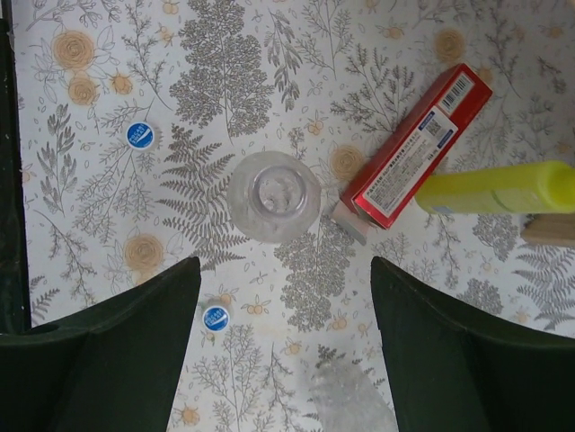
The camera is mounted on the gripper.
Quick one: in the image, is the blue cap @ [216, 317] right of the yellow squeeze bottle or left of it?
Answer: Left
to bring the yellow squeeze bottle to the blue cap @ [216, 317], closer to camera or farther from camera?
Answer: Farther
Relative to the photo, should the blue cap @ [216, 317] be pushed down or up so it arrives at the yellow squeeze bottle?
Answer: Up
